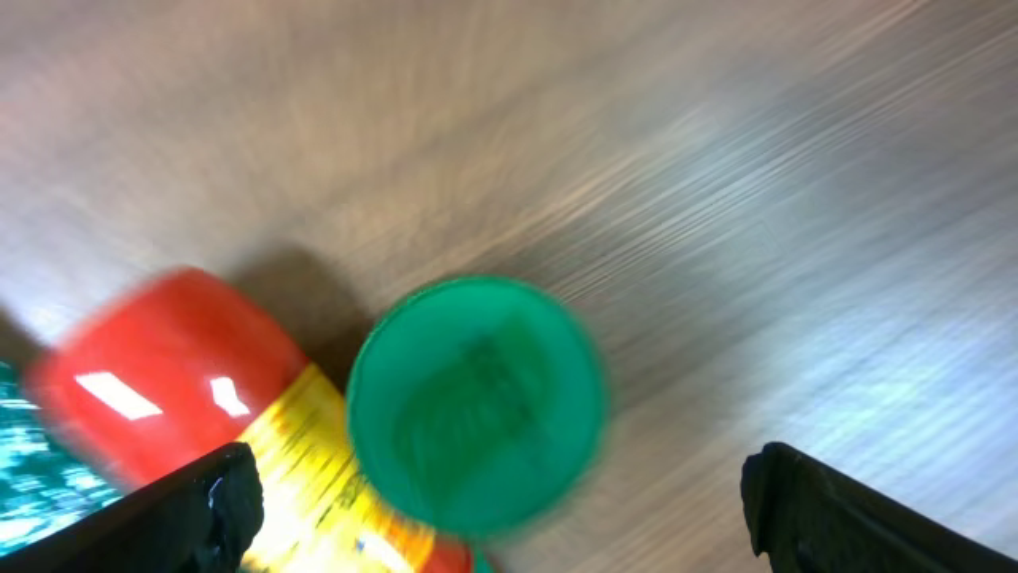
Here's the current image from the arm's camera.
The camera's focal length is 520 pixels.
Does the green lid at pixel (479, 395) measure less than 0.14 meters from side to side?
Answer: yes
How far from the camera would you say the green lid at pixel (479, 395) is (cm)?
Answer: approximately 13.4 centimeters
